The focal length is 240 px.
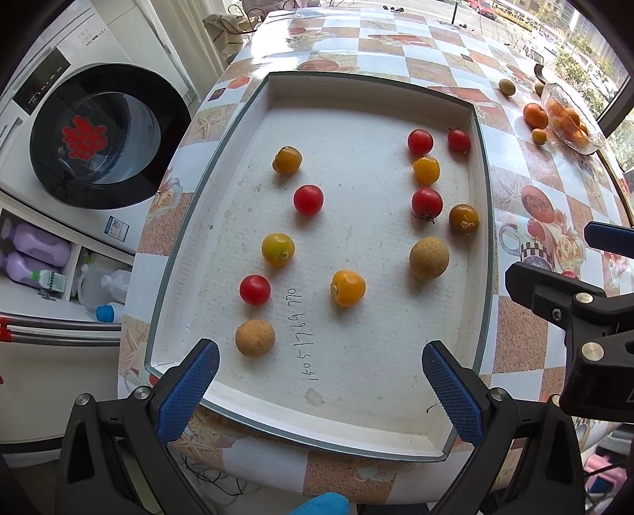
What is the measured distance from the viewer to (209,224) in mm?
184

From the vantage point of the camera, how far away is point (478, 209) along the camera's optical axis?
0.496 ft

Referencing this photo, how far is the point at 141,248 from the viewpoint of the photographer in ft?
0.637

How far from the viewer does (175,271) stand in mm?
154

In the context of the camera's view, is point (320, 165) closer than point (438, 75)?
Yes

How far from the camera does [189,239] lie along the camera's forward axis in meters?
0.162

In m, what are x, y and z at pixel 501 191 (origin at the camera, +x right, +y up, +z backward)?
(0.169, 0.074, -0.173)

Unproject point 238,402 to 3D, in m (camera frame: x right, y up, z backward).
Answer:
(-0.055, -0.089, -0.142)

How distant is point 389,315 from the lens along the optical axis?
0.155 meters

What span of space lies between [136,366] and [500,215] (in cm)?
35.5

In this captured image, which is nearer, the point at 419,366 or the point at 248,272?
the point at 419,366

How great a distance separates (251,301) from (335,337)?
5.9 cm

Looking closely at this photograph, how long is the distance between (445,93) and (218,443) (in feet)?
1.372

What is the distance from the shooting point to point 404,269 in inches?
6.36

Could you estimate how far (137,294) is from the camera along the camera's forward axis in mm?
183

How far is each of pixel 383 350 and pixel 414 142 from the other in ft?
0.531

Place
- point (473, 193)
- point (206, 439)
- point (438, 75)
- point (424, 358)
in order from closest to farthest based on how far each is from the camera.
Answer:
point (424, 358) → point (206, 439) → point (473, 193) → point (438, 75)
